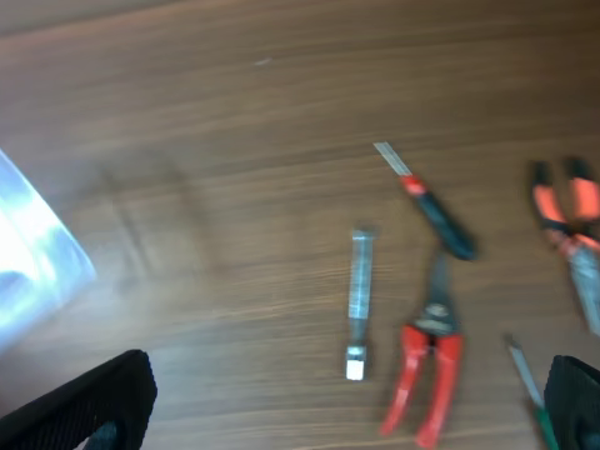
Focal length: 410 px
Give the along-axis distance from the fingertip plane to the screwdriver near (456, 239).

~0.264 m.

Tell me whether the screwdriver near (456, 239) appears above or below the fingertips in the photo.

Above.

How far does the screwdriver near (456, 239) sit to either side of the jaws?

Right: 0.098 m.

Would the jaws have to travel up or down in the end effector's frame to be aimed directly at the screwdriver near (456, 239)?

Down.

